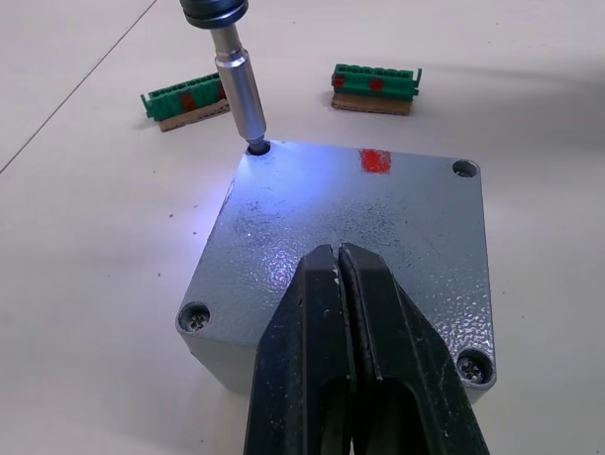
### Check whether point 416,343 lies at a greater depth than the lid at 362,229. Answer yes or no.
no

### Can you tell me whether point 476,258 or point 327,158 is closer to the camera?
point 476,258

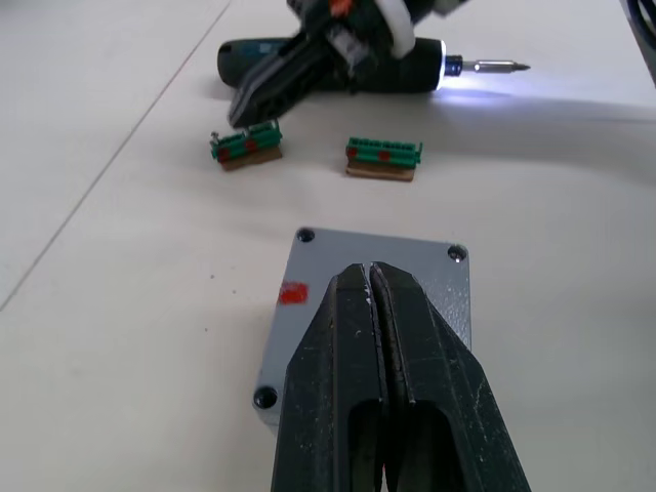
### Check whether the lid at 328,261 lies at a greater depth than point 196,50. Answer yes or no.
no

### Can you tell me whether point 159,131 or point 338,34 is closer to the camera?
point 338,34

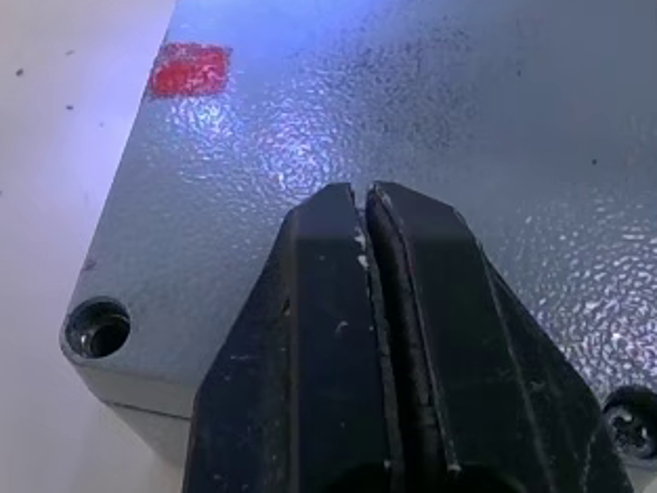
### Can you tell me whether point 364,380 or the lid at 418,137 is closer to the camera?
point 364,380

